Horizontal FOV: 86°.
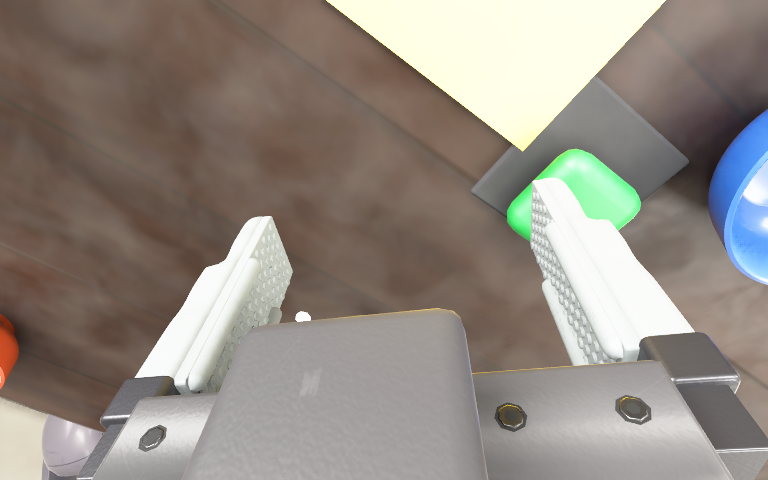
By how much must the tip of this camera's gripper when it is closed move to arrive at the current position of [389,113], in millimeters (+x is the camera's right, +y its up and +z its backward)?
(-4, 51, -22)

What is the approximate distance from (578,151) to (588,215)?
2.7 cm

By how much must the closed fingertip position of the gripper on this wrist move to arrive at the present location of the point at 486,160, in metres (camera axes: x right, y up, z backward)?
(0.040, 0.033, -0.033)

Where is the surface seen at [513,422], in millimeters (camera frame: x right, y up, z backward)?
(20, -28, -63)

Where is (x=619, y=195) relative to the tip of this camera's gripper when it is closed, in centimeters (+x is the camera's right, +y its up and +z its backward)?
(9.0, 1.4, -1.3)

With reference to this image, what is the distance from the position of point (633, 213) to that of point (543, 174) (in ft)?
0.136

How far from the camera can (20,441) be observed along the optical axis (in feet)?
5.118

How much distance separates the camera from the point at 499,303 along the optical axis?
0.239 metres

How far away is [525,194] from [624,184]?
4.0 cm

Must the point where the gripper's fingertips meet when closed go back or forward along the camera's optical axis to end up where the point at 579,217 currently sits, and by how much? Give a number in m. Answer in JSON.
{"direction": "back", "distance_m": 0.038}

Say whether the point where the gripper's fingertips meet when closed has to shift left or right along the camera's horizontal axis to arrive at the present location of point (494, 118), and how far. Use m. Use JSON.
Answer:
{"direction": "right", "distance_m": 0.041}

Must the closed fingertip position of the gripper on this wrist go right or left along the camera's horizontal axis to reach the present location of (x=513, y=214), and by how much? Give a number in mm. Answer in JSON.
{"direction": "right", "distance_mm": 50}

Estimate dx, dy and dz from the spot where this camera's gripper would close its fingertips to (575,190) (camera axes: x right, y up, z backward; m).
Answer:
(0.071, 0.016, -0.011)

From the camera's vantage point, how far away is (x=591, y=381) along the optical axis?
0.067 m

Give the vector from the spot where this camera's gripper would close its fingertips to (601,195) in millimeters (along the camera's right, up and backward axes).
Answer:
(82, 14, -12)

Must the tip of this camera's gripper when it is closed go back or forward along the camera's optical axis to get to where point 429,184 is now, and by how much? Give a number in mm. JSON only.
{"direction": "forward", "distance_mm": 40}

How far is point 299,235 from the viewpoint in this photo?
0.218 m

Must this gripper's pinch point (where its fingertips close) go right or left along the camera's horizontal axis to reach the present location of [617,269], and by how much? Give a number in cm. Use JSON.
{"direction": "right", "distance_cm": 4.9}

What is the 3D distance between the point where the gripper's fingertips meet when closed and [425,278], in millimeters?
79

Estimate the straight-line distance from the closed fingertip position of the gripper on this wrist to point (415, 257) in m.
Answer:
0.067
